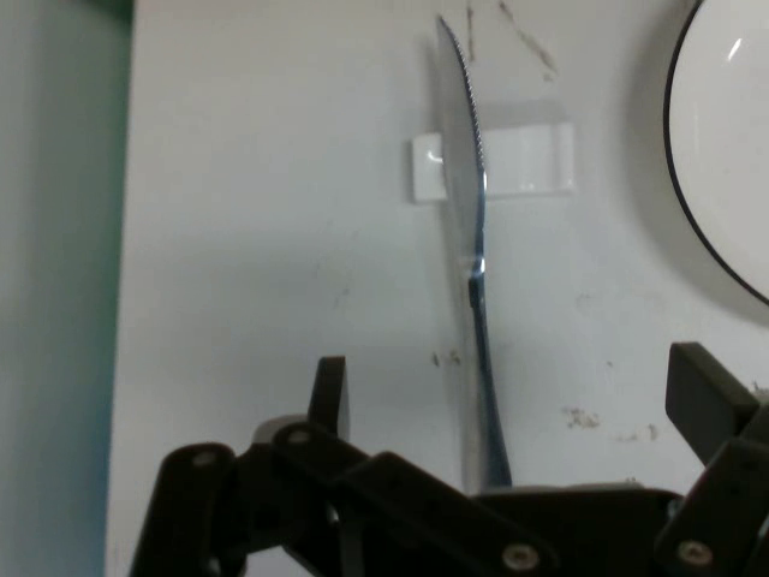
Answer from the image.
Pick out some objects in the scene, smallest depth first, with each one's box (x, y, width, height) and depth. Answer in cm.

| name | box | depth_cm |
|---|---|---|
| white plate | [666, 0, 103, 303] | 30.5 |
| silver table knife | [437, 18, 75, 475] | 34.3 |

